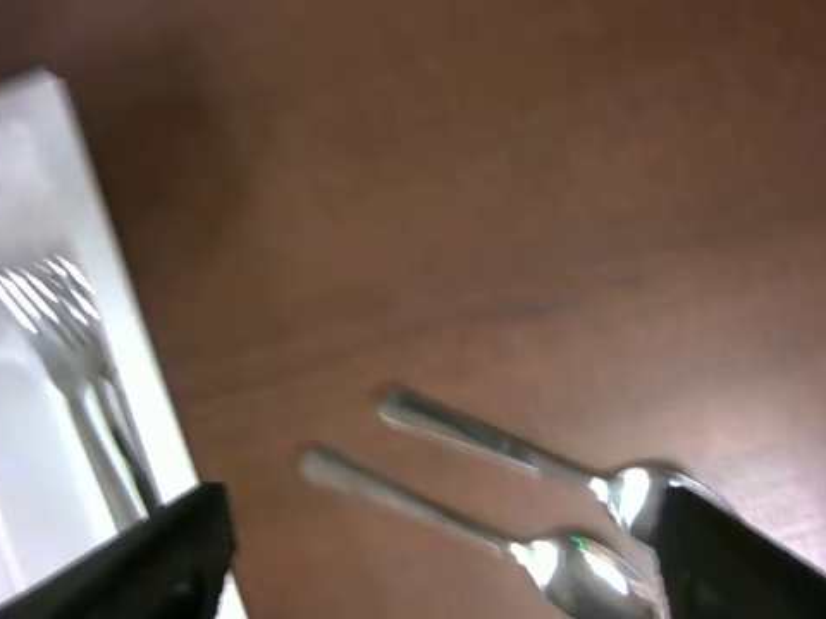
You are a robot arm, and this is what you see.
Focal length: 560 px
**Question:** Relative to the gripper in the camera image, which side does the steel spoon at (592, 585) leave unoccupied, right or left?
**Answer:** Left.

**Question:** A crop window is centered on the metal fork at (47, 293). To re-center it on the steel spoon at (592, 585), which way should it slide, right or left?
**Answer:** Right.

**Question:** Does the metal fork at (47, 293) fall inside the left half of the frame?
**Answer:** Yes.

